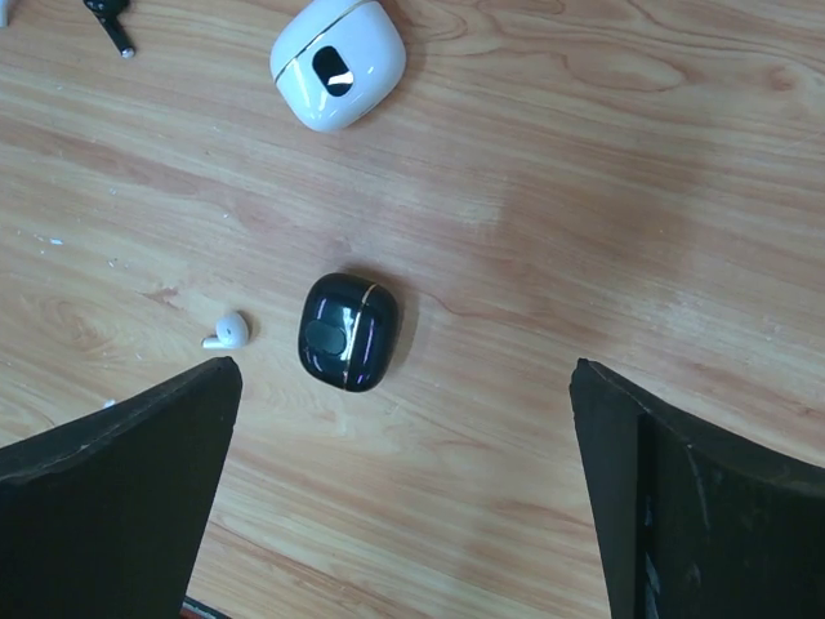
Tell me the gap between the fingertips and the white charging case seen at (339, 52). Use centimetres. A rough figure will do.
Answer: The separation between the fingertips and the white charging case seen at (339, 52) measures 13 cm.
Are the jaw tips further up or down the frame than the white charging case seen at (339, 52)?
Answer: In the frame, the jaw tips appear further down.
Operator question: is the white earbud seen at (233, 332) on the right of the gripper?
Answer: nope
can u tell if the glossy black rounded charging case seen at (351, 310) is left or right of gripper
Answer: In this image, the glossy black rounded charging case seen at (351, 310) sits on the gripper's left.
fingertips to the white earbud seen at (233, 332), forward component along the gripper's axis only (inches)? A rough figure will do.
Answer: In the pointing direction, the distance still to close between the jaws and the white earbud seen at (233, 332) is 3 in.
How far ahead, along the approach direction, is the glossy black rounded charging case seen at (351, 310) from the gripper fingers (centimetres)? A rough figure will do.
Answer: Along the tool axis, the glossy black rounded charging case seen at (351, 310) sits beyond the tool tip by 7 cm.
